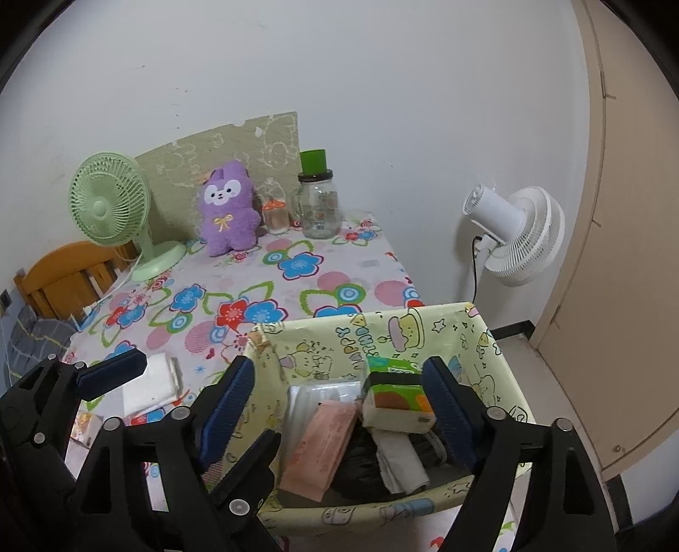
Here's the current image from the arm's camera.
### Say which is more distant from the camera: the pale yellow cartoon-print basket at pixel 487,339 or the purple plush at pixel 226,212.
The purple plush is farther.

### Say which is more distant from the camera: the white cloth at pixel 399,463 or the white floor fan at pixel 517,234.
The white floor fan is farther.

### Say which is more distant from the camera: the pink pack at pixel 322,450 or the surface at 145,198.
The surface at 145,198 is farther.

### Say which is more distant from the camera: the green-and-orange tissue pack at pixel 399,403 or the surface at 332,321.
The surface at 332,321 is farther.

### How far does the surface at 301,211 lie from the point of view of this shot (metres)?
Somewhere near 0.530 metres.

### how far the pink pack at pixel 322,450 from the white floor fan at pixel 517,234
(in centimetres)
Around 64.1 centimetres.

